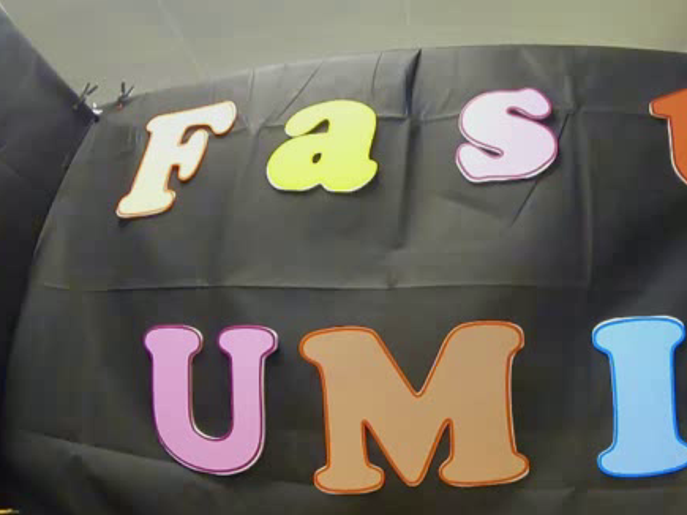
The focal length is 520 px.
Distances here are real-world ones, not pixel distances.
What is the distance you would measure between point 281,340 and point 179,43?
2061mm

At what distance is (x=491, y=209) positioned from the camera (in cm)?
85.8

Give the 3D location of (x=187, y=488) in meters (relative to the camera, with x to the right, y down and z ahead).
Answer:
(-0.310, 0.440, 0.828)

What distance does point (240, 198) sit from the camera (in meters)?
1.02

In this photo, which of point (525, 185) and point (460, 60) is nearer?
point (525, 185)

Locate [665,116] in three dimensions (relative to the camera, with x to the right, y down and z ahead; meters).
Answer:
(0.621, -0.365, 0.891)

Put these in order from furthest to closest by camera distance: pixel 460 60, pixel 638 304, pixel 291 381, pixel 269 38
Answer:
1. pixel 269 38
2. pixel 460 60
3. pixel 291 381
4. pixel 638 304

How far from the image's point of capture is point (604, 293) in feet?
2.42

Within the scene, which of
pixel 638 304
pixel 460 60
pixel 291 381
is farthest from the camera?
pixel 460 60

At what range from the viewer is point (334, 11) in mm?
2031

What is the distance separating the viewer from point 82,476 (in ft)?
2.83

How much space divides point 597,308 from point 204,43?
2264 millimetres

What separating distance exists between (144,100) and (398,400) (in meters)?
1.04

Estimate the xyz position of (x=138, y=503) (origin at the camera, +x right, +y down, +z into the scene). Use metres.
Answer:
(-0.431, 0.485, 0.839)

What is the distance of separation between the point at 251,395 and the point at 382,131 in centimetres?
60.1

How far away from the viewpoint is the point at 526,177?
0.87 metres

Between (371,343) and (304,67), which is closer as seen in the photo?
(371,343)

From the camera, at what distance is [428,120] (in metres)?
1.00

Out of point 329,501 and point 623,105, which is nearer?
point 329,501

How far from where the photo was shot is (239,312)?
905mm

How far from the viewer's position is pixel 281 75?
1161mm

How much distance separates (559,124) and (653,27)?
5.722ft

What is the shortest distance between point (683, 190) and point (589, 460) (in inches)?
22.57
